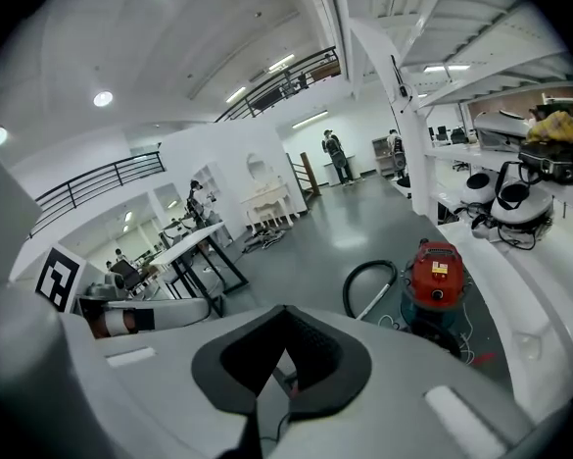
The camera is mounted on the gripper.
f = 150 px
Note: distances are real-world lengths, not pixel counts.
Operator: Any idea how far the spot at (183, 125) is from the spot at (349, 187)? Reply in plain English.
Robot: Around 6.78 m, point to point.
Operator: How far is the spot at (234, 280) from where the picture was taken? Reply in plain English.
Robot: It's 1.76 m away.
Operator: How far does the camera sit from the spot at (183, 125)? Reply in plain English.
Robot: Looks like 4.62 m.
Operator: Where along the depth axis is the spot at (349, 187), counting from the camera? Reply in plain English.
Robot: 3.67 m or so.
Operator: Which is nearer to the camera, would you say: the spot at (332, 169) or the spot at (214, 235)? Reply in plain English.
Robot: The spot at (214, 235), it seems.
Operator: Estimate how far the spot at (186, 230) lies from the spot at (332, 169) in the physical scene. Reply in plain English.
Robot: ~4.78 m
Operator: Measure the spot at (214, 235) to the spot at (234, 280), straight line. Reply in plain English.
Robot: Around 1.89 m.
Operator: From the camera, how far is the spot at (178, 150)? Reply in plain English.
Robot: About 3.24 m.
